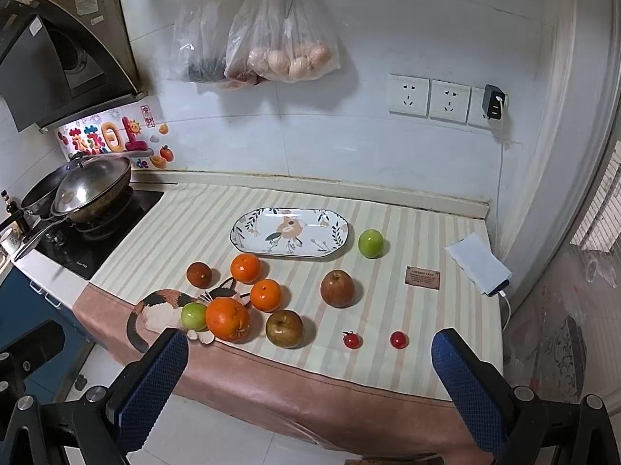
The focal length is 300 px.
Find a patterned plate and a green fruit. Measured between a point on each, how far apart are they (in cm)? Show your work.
Patterned plate: at (270, 231), depth ≈ 70.9 cm
Green fruit: at (371, 239), depth ≈ 59.9 cm
Gap across the image ≈ 22.3 cm
Depth gap = 70.9 − 59.9 = 11.0 cm
Straight-line distance = √(gap across the image² + depth gap²) = √(22.3² + 11.0²) = 24.9 cm
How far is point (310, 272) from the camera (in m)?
0.617
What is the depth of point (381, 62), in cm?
51.2
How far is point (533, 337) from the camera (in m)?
0.594
